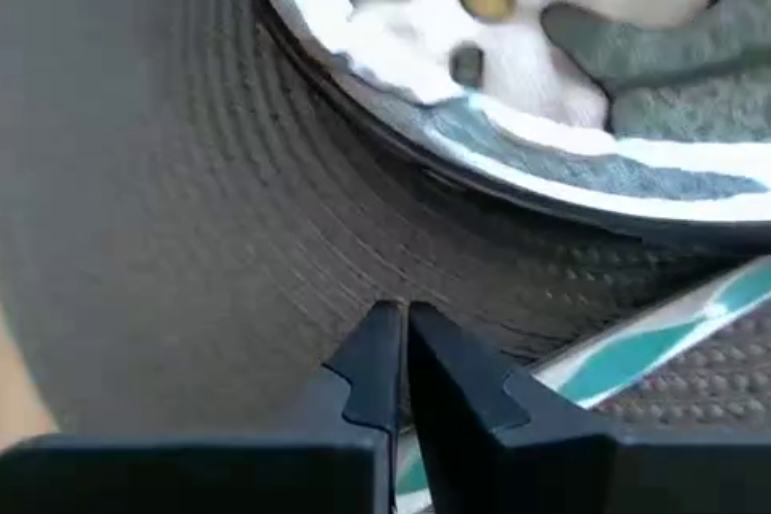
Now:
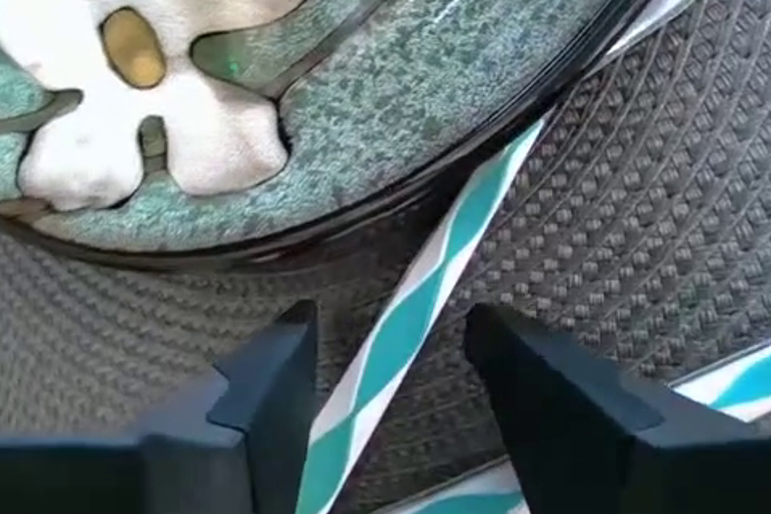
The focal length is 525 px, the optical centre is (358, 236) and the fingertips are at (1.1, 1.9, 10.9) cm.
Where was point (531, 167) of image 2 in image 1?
out of view
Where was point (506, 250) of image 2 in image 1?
[741, 339]
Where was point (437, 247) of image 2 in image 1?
[694, 303]
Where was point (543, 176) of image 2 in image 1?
out of view
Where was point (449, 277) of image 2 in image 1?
[689, 338]
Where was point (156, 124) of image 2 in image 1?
[477, 56]
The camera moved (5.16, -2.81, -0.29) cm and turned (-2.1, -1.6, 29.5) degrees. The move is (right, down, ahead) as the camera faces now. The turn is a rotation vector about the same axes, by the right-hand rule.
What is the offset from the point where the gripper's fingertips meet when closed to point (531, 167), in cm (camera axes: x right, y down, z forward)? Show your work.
Same point in image 1: out of view, so can't triangulate
Depth ≈ 10.7 cm
Right of the camera = (x - centre x) · depth / focal length = (531 - 358) · 10.7 / 525 = 3.5 cm
Down from the camera = (y - centre y) · depth / focal length = (167 - 236) · 10.7 / 525 = -1.4 cm
From the fingertips = (right, down, depth) - fingertips = (3.5, -1.4, 10.7) - (1.1, 1.9, 10.9) = (2.4, -3.3, -0.2) cm
Between the fingers? no
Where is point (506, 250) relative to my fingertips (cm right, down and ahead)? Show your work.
Same point in image 1: (741, 339)
Lens distortion: small
Corrected for the turn = (741, 339) rotated by (2.1, 1.6, -29.5) degrees = (760, 112)
Disparity in x = 760 - 506 = 254 px
Pixels from centre = 760 - 358 = 402 px
Depth = (focal length · move right - pixels from centre · move ahead) / disparity = (525 · 5.16 - 402 · (-0.29)) / 254 = (2709 - (-116.58)) / 254 = 2825.58 / 254 = 11.1 cm
Right of the camera = (x - centre x) · depth / focal length = (506 - 358) · 11.1 / 525 = 3.1 cm
Down from the camera = (y - centre y) · depth / focal length = (250 - 236) · 11.1 / 525 = 0.3 cm
From the fingertips = (right, down, depth) - fingertips = (3.1, 0.3, 11.1) - (1.1, 1.9, 10.9) = (2.0, -1.6, 0.2) cm
Between the fingers? maybe
